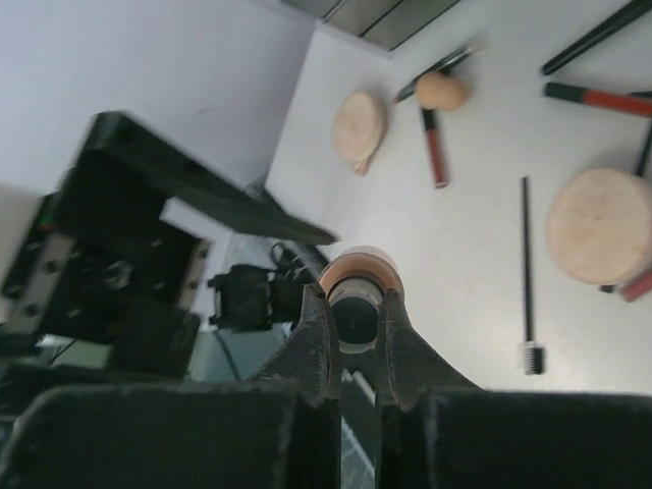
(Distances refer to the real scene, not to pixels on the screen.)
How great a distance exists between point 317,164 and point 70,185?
0.492 m

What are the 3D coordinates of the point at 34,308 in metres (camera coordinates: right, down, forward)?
(-0.128, 0.028, 0.204)

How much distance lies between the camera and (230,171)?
84.8 centimetres

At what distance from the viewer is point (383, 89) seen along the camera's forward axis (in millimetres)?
556

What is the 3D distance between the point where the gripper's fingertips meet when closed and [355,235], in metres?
0.442

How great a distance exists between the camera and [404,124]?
0.519 metres

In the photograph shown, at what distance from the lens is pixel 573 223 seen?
1.077ft

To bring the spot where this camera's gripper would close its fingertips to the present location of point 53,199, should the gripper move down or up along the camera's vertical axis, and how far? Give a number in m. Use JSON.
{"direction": "up", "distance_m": 0.037}

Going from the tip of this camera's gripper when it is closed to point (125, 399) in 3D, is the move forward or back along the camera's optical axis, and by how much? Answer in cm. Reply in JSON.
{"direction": "back", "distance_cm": 11.5}

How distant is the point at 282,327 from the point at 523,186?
42.5 cm

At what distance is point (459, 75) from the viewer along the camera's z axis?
1.486 ft

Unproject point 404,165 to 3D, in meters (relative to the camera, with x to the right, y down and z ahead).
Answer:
(0.095, -0.094, 0.516)

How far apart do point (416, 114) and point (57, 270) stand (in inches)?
16.02

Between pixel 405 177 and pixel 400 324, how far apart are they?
424 mm

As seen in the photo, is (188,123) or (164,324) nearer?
(164,324)

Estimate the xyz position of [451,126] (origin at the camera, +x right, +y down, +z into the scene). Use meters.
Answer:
(0.135, -0.126, 0.459)

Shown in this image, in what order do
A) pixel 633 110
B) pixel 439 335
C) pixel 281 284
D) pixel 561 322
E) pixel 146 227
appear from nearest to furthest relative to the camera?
1. pixel 146 227
2. pixel 633 110
3. pixel 561 322
4. pixel 439 335
5. pixel 281 284

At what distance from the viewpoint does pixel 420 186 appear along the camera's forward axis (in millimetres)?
493

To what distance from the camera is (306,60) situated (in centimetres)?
72.1

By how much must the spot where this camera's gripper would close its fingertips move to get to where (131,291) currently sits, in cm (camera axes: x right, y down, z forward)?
(-11.2, 0.7, 8.7)

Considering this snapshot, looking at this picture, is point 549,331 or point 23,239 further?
point 549,331

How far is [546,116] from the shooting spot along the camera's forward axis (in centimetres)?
36.9

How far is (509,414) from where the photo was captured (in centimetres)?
3.0

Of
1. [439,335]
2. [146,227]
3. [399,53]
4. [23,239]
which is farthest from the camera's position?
[399,53]

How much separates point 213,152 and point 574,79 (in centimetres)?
61.6

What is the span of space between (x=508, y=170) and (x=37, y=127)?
65.2 centimetres

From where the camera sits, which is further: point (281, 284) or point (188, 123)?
point (188, 123)
